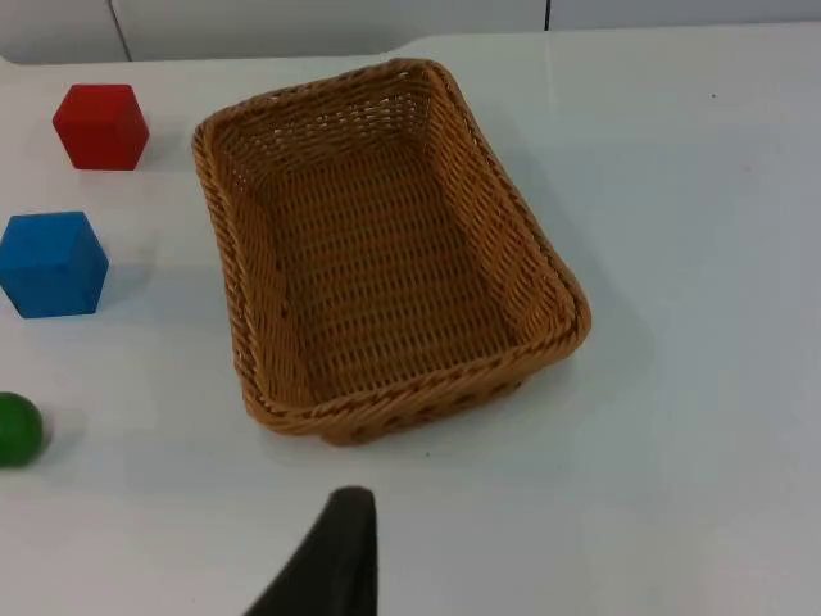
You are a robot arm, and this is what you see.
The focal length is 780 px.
width check, the basket vs 0.09 m: is it wider
Answer:
Yes.
Can you estimate how far the red cube at x=100, y=126 is from the basket at x=423, y=385 in m?
Answer:
From the basket to the red cube it is 0.356 m.
